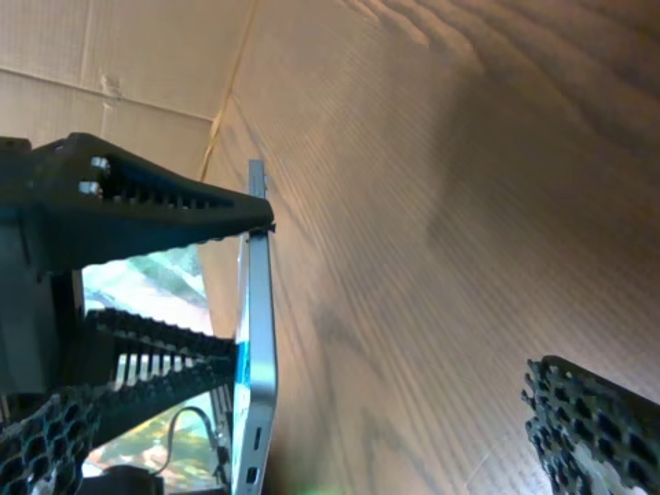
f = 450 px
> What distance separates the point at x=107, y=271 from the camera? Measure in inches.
Its depth is about 33.8in.
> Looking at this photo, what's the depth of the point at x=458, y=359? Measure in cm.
It's 24.1cm away.
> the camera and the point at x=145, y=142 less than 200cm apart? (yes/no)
yes
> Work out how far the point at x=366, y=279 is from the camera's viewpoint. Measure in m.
About 0.321m.
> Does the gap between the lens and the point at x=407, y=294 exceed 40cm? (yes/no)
no
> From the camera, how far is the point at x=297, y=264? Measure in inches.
That's 16.5in.
